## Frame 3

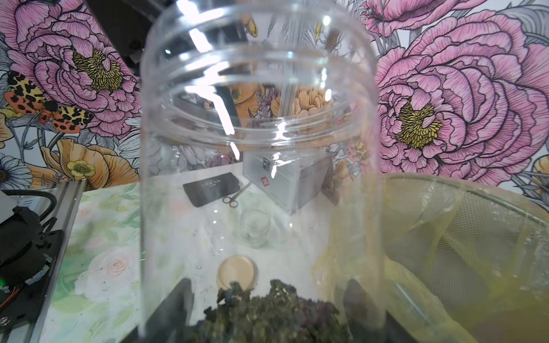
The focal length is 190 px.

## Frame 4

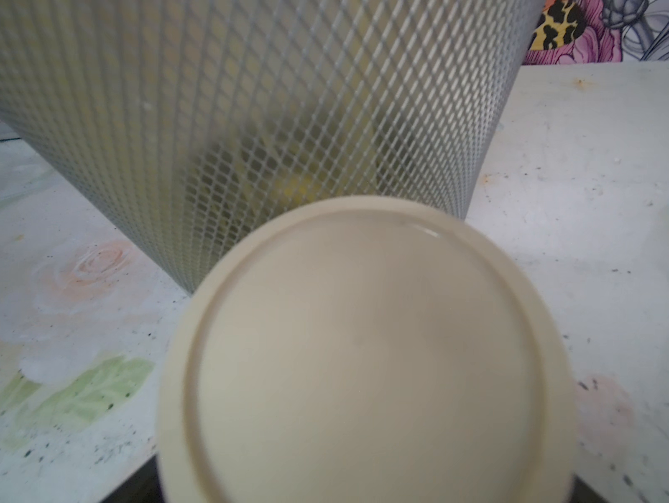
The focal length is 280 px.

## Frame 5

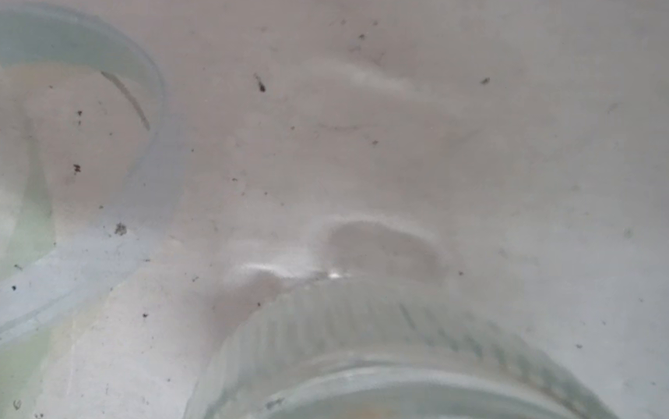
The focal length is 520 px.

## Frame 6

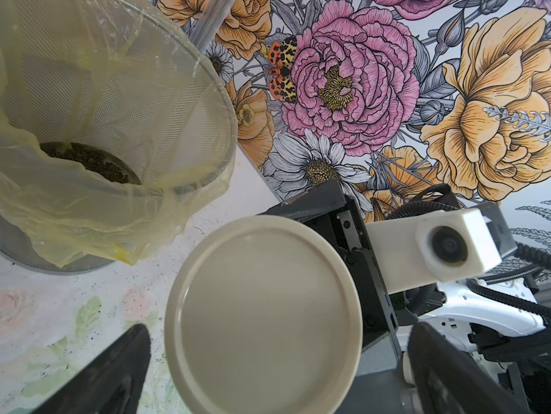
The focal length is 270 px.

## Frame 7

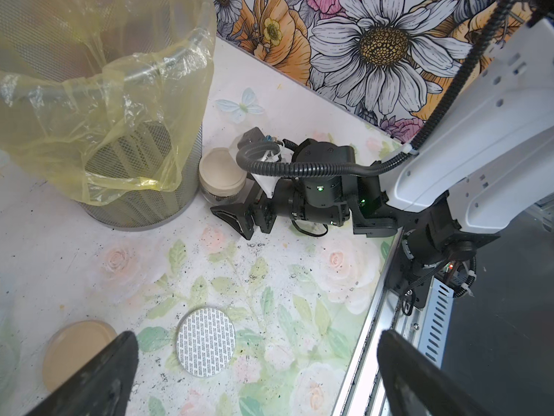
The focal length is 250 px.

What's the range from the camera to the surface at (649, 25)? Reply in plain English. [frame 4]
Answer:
Maybe 30.9 cm.
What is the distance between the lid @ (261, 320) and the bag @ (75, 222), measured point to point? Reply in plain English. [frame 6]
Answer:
17.6 cm
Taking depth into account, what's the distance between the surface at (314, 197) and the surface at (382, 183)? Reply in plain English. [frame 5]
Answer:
That's roughly 1.7 cm.
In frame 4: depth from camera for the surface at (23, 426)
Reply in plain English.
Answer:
The camera is 13.4 cm from the surface at (23, 426).
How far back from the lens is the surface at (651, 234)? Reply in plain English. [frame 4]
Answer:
15.7 cm, roughly.
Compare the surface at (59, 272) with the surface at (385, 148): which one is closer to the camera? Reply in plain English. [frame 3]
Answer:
The surface at (59, 272) is the nearer one.
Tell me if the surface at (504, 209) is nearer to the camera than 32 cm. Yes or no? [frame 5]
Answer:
yes
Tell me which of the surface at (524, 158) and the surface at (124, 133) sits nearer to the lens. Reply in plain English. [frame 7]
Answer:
Closer: the surface at (124, 133)
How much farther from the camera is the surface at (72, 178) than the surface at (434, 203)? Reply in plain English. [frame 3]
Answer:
Close to 29.3 cm.
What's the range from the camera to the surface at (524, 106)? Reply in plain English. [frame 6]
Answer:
The depth is 51.3 cm.
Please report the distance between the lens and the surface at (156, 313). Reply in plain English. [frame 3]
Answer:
Depth: 6.9 cm.
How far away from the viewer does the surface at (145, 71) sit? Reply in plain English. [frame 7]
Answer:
It's roughly 18.0 cm from the lens.
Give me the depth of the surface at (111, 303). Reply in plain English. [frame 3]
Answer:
About 35.1 cm from the camera.
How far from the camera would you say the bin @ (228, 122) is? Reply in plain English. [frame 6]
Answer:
35.6 cm.
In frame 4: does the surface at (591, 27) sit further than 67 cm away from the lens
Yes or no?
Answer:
no
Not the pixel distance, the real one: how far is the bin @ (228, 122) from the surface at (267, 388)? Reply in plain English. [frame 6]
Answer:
They're about 30.7 cm apart.
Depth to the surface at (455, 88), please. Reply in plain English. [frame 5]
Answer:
Roughly 14.2 cm.
